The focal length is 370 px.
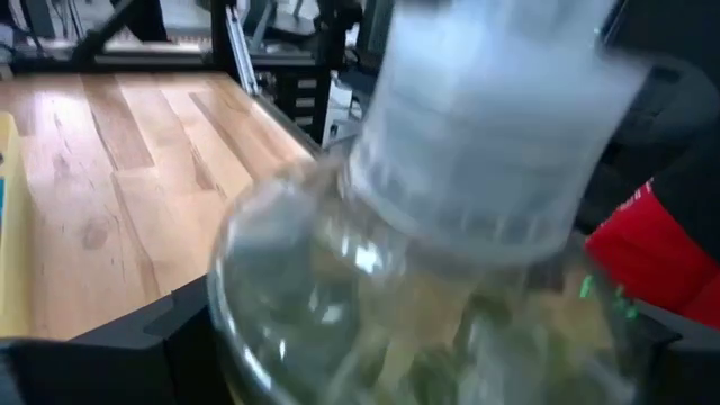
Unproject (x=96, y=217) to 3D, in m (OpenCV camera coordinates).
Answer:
(-0.239, 0.011, 0.324)

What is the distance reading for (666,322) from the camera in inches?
2.57

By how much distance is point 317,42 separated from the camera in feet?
2.704

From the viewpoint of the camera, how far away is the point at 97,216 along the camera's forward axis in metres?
0.326

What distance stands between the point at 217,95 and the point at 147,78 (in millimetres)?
122

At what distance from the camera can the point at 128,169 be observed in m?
0.392

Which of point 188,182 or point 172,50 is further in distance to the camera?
point 172,50

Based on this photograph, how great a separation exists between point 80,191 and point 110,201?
0.033 metres

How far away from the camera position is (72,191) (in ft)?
1.133

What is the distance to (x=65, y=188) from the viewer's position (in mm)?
348

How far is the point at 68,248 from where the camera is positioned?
11.40 inches

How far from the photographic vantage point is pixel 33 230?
298mm

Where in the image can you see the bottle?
(336,304)

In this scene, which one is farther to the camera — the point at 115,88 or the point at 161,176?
the point at 115,88

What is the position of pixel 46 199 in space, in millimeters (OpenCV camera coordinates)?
(-289, -5, 330)

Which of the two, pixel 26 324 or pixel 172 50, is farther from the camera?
pixel 172 50

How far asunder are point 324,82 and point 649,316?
0.846 m

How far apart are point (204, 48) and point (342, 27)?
293 millimetres
